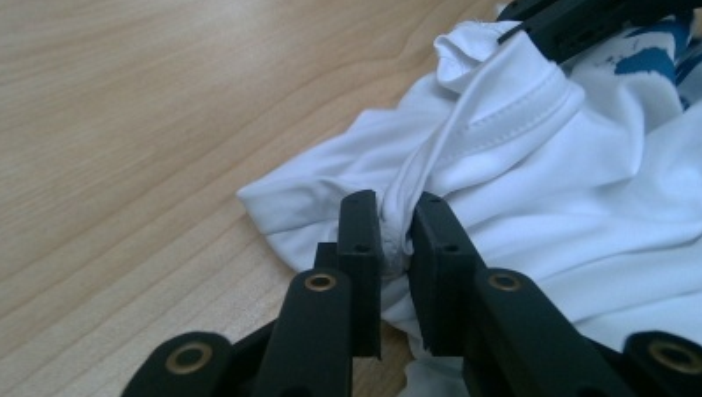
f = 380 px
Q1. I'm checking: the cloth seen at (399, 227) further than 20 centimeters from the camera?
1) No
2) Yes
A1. 1)

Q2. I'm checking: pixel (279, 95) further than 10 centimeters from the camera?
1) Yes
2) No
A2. 1)

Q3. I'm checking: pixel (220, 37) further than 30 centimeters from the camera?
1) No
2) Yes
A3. 1)

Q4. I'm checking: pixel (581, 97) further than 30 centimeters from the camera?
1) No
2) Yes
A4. 1)

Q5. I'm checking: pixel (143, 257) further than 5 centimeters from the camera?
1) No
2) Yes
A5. 2)

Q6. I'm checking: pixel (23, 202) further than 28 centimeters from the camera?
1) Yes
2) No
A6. 2)

